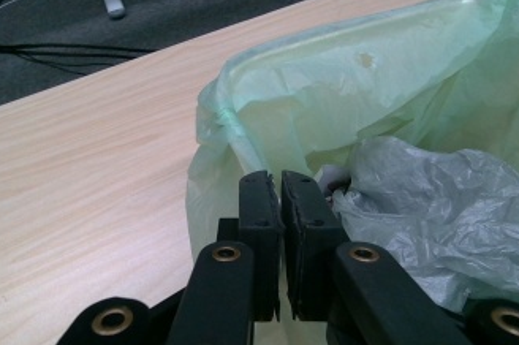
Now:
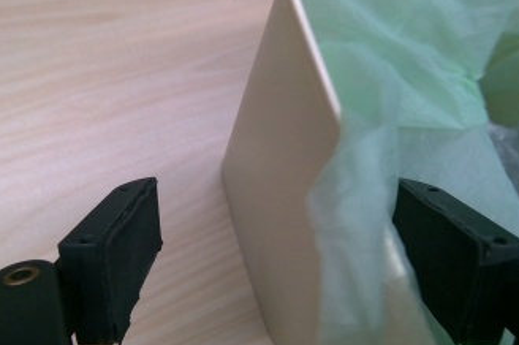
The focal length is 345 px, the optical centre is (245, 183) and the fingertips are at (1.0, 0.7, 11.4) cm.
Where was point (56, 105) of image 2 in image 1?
[118, 207]
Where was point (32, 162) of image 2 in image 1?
[102, 252]
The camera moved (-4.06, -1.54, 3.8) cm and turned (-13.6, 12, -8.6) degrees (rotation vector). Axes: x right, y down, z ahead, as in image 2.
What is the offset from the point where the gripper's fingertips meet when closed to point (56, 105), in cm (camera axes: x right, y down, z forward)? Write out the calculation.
Match in image 1: (118, 207)
Lens distortion: small
Corrected for the turn = (118, 207) rotated by (13.6, -12, 8.6) degrees = (28, 95)
Shift in x = 28 - 56 = -28 px
Pixels from centre = 28 - 245 = -217 px
Depth = (focal length * move right - pixels from centre * move ahead) / shift = (345 * (-4.06) - (-217) * 3.8) / (-28) = (-1400.7 - (-824.6)) / (-28) = -576.1 / (-28) = 20.6 cm
Right of the camera = (x - centre x) * depth / focal length = (56 - 245) * 20.6 / 345 = -11.3 cm
Down from the camera = (y - centre y) * depth / focal length = (105 - 183) * 20.6 / 345 = -4.7 cm
From the fingertips = (right, down, depth) - fingertips = (-11.3, -4.7, 20.6) - (1.0, 0.7, 11.4) = (-12.3, -5.4, 9.2) cm
Between the fingers? no
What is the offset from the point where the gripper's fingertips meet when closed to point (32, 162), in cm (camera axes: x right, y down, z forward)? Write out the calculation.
Match in image 1: (102, 252)
Lens distortion: small
Corrected for the turn = (102, 252) rotated by (13.6, -12, 8.6) degrees = (7, 142)
Shift in x = 7 - 32 = -25 px
Pixels from centre = 7 - 245 = -238 px
Depth = (focal length * move right - pixels from centre * move ahead) / shift = (345 * (-4.06) - (-238) * 3.8) / (-25) = (-1400.7 - (-904.4)) / (-25) = -496.3 / (-25) = 19.9 cm
Right of the camera = (x - centre x) * depth / focal length = (32 - 245) * 19.9 / 345 = -12.3 cm
Down from the camera = (y - centre y) * depth / focal length = (162 - 183) * 19.9 / 345 = -1.2 cm
From the fingertips = (right, down, depth) - fingertips = (-12.3, -1.2, 19.9) - (1.0, 0.7, 11.4) = (-13.3, -1.9, 8.5) cm
Between the fingers? no
